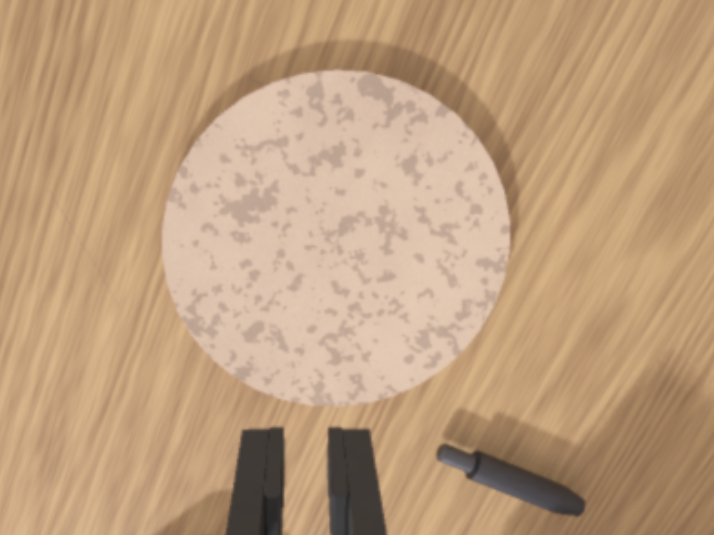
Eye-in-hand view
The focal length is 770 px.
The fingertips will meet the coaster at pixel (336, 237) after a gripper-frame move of 8 mm to the right, 14 mm up and 81 mm forward.
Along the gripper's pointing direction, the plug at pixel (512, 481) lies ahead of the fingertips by 80 mm.
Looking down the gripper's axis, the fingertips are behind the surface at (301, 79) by 80 mm.
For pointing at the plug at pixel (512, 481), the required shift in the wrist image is down.
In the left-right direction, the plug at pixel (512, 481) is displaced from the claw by 58 mm to the right.
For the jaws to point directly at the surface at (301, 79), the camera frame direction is up.
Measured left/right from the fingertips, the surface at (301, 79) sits 1 mm to the left.
